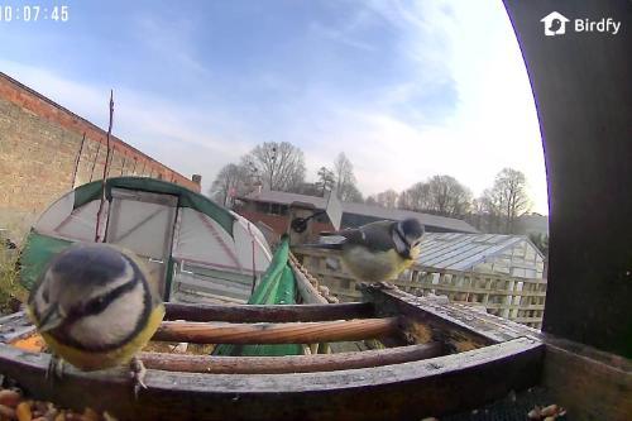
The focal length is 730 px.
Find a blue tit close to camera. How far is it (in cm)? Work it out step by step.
Pixel: (95, 306)
Edges: (44, 271), (145, 343)
Span in the image = sqrt((145 - 44)^2 + (343 - 271)^2) = 124 px
Real span: about 3.5 cm
Depth = focal length * real span / span in the image = 730 * 3.5 / 124 = 20.6 cm
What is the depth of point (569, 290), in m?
0.251
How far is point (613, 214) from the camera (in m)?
0.233
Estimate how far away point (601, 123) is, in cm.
22.9
